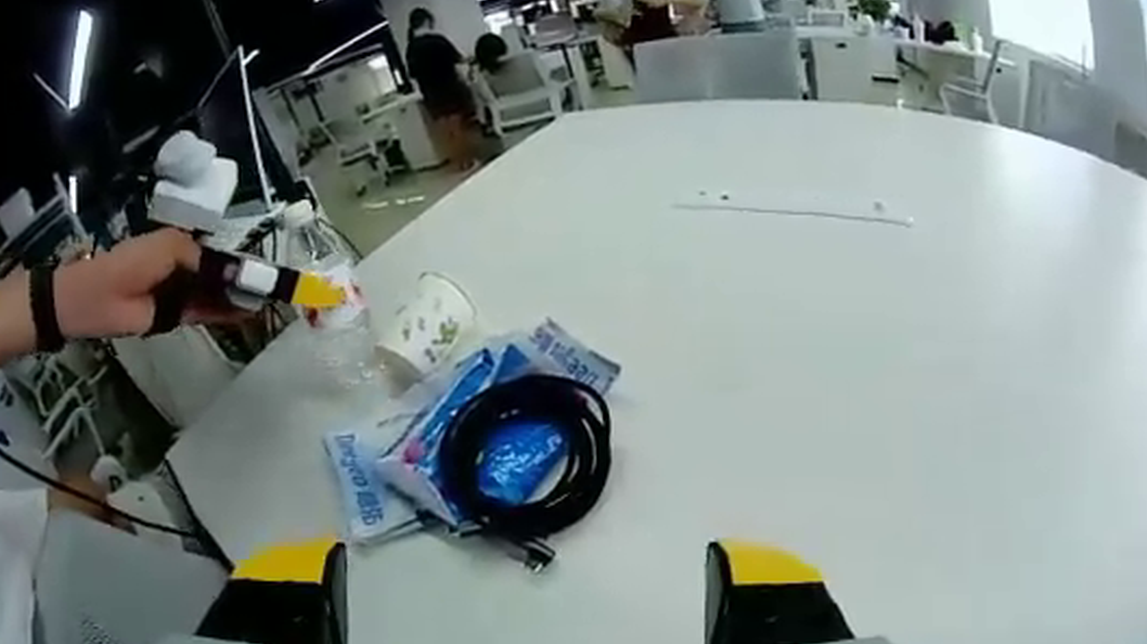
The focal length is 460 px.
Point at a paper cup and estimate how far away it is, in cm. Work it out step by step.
Location: (436, 317)
Endpoints: (397, 375), (456, 287)
Size in the image = sqrt((456 - 397)^2 + (375 - 287)^2) = 106 px
Real size: about 9.1 cm
Distance from the camera = focal length * real size / size in the image = 460 * 9.1 / 106 = 39.5 cm
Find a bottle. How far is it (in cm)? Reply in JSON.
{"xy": [341, 332], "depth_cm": 37.8}
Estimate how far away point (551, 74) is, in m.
2.816
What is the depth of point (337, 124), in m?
4.249
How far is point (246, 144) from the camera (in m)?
0.518
